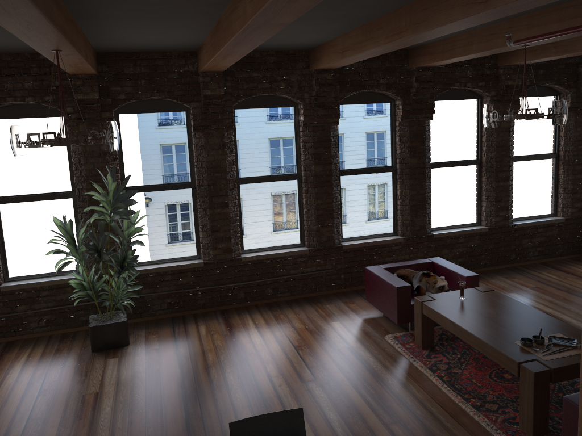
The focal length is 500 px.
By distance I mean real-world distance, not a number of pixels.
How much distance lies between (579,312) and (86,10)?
20.5 ft

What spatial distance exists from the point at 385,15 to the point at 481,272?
4814 mm

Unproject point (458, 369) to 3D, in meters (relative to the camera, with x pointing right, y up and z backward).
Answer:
(1.63, -1.70, -4.89)

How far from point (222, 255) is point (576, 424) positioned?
14.7 feet

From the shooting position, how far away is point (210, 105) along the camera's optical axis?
6300mm

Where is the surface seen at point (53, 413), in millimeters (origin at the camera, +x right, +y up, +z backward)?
(-2124, -1956, -4496)

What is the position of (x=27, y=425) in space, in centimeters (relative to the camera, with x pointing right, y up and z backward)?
(-227, -199, -433)

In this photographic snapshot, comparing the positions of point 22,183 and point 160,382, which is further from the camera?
point 22,183

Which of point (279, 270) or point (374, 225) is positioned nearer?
point (279, 270)

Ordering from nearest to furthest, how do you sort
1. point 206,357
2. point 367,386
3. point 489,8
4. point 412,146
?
point 489,8, point 367,386, point 206,357, point 412,146

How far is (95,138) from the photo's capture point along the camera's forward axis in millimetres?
3838

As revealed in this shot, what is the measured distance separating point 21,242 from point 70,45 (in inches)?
134

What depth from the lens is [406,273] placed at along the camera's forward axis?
6.09 m

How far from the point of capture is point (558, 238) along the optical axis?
825cm

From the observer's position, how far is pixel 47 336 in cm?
620

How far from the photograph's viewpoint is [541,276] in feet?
24.6

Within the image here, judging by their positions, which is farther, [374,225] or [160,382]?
[374,225]

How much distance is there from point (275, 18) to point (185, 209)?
157 inches

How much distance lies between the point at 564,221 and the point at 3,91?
27.2ft

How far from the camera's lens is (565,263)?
318 inches

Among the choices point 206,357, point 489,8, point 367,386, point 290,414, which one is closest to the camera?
point 290,414

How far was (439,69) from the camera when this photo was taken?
7.21 meters

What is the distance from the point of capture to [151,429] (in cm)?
419
